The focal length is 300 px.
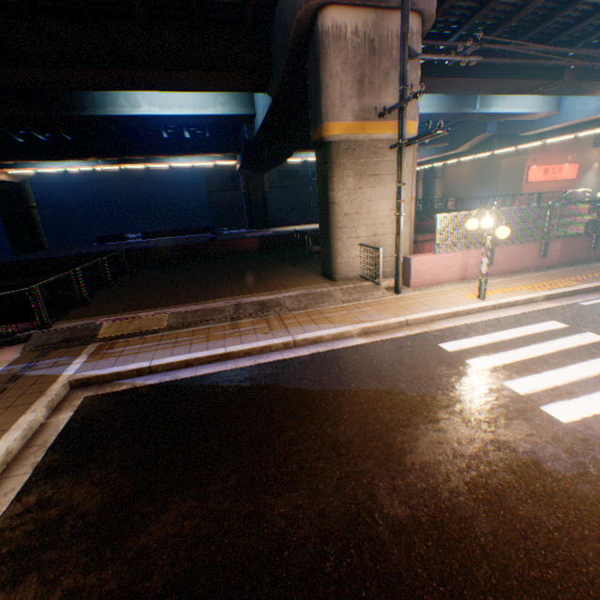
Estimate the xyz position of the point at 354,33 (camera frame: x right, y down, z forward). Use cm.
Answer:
(155, -754, 848)

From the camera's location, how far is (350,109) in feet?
29.5

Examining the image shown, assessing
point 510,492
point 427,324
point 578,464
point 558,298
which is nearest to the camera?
point 510,492

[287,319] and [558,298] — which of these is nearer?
[287,319]

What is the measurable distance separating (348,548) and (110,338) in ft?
23.1

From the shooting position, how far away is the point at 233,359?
20.9 feet

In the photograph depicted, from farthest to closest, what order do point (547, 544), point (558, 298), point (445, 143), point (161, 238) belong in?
point (161, 238)
point (445, 143)
point (558, 298)
point (547, 544)

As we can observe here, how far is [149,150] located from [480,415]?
97.8ft

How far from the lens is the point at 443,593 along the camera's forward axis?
2.40 meters

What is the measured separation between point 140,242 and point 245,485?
116 ft

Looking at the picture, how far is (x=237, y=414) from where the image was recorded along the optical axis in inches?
184

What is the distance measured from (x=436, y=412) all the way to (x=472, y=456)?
82 centimetres

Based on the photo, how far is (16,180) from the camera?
29.9 metres

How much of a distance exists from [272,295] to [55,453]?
6080 mm

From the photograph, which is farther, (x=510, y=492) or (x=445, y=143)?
(x=445, y=143)

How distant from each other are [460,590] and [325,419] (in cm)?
229

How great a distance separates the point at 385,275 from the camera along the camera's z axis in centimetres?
1093

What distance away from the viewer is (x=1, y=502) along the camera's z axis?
11.4 feet

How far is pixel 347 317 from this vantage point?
771 cm

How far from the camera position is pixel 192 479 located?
3605 mm

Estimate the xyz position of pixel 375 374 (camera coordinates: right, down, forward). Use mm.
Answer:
(1378, 1361, 5477)

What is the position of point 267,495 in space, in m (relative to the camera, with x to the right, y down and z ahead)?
(-0.36, 2.17, 3.33)

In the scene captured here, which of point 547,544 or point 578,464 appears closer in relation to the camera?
point 547,544
